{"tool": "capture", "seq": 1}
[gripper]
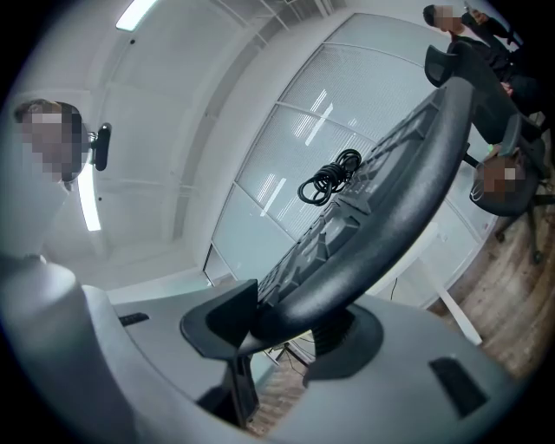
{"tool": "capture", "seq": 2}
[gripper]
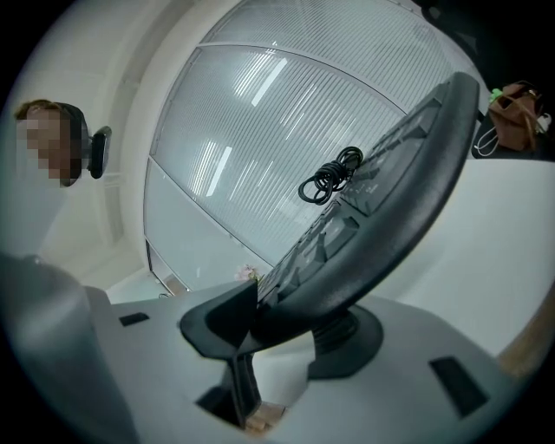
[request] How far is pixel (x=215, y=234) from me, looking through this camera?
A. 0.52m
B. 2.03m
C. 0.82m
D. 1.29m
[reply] C. 0.82m
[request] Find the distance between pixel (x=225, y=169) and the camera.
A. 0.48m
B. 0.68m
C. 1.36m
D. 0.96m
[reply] B. 0.68m
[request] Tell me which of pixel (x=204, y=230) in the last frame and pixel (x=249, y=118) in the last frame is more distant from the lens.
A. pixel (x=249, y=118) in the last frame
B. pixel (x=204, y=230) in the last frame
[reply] B. pixel (x=204, y=230) in the last frame
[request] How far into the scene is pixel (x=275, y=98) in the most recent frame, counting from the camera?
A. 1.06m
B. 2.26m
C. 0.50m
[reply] C. 0.50m
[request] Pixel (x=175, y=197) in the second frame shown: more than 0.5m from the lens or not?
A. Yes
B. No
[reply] A. Yes
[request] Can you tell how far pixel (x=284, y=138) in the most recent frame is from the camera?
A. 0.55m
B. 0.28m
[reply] A. 0.55m
